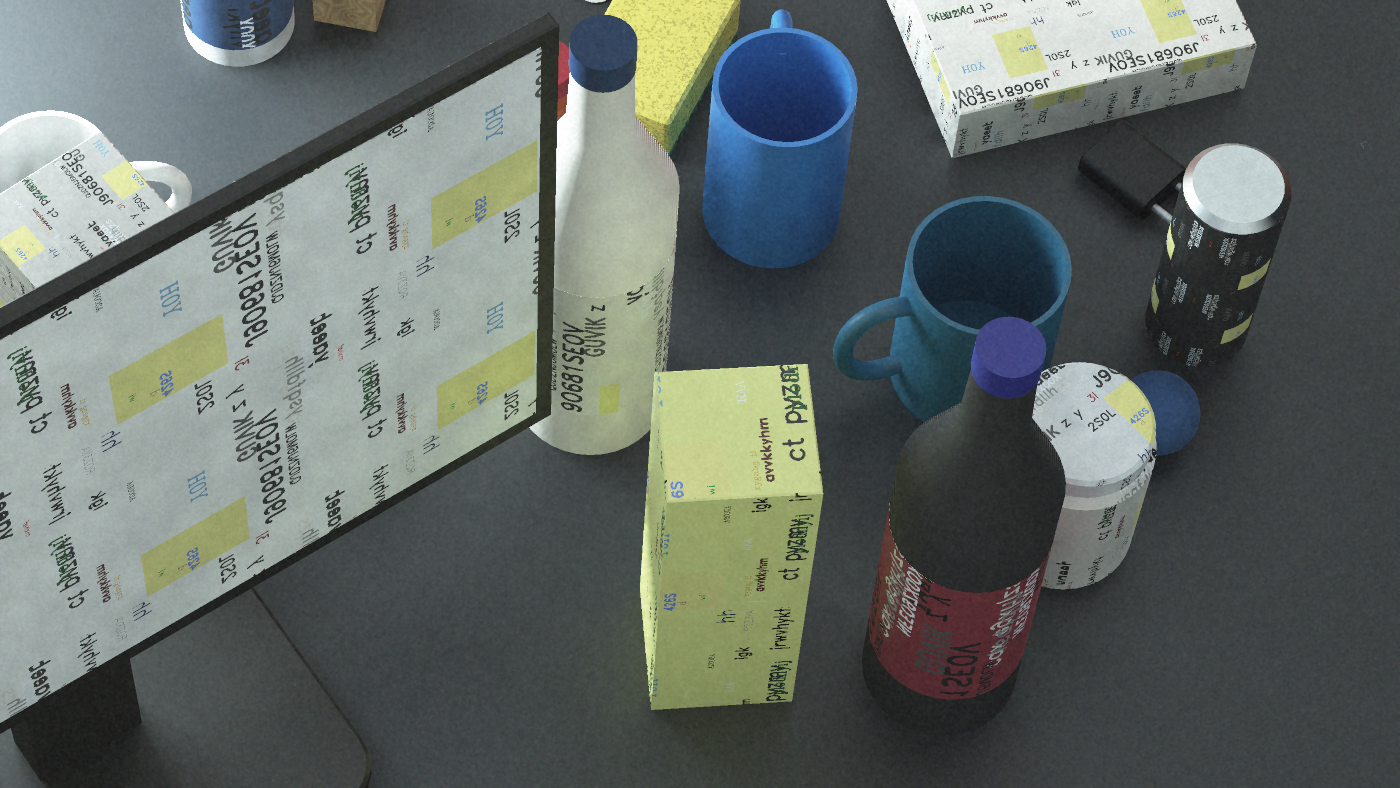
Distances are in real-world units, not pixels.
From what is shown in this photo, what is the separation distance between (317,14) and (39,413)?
0.556 metres

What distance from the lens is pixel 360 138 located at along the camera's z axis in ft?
4.917

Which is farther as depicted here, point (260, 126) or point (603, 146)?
point (260, 126)

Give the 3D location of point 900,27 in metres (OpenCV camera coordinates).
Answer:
(0.108, -0.197, 2.035)

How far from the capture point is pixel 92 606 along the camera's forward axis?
166.0 cm

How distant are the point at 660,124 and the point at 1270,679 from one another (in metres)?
0.423

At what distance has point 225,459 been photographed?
5.354ft

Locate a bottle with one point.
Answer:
(966,545)

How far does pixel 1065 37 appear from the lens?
1992mm

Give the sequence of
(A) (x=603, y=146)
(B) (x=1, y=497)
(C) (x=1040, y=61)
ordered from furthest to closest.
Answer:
1. (C) (x=1040, y=61)
2. (A) (x=603, y=146)
3. (B) (x=1, y=497)

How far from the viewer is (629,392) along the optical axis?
1.856 metres

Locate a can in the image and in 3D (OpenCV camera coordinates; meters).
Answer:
(1217, 254), at (0.252, -0.068, 1.846)

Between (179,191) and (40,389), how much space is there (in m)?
0.427

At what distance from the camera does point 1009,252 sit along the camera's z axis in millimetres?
1904

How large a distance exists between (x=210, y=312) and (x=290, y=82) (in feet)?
1.622

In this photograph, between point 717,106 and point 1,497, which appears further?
point 717,106

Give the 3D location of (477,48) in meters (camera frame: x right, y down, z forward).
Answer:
(-0.119, -0.184, 2.022)

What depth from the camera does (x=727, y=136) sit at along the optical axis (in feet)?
6.166

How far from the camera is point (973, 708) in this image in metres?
1.809
